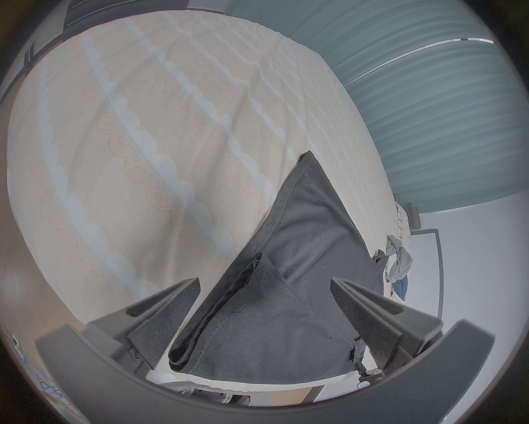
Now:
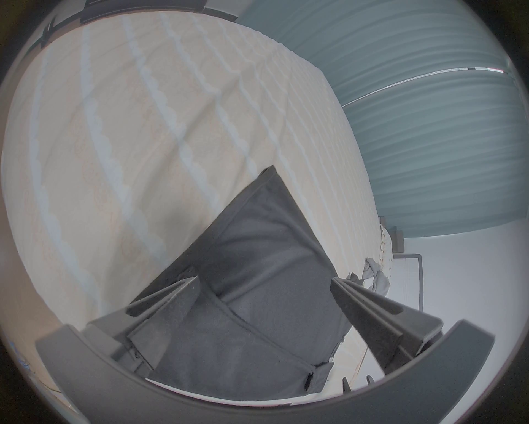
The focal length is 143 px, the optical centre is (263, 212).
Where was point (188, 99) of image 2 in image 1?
[222, 92]
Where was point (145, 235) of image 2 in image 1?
[211, 229]
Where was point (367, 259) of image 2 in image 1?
[388, 236]
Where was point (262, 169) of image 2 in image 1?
[299, 155]
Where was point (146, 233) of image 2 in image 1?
[211, 228]
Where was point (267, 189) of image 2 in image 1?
[309, 174]
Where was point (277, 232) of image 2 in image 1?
[320, 213]
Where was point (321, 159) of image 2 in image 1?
[340, 141]
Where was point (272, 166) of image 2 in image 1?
[309, 152]
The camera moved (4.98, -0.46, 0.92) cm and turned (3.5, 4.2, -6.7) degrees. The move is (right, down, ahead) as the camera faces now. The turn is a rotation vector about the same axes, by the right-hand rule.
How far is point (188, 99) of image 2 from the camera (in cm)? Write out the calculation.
Match in image 1: (222, 92)
Lens distortion: too large to triangulate
Depth by eye ≈ 13.9 cm
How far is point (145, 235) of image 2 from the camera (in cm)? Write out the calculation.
Match in image 1: (211, 229)
Lens distortion: too large to triangulate
Depth by eye ≈ 10.5 cm
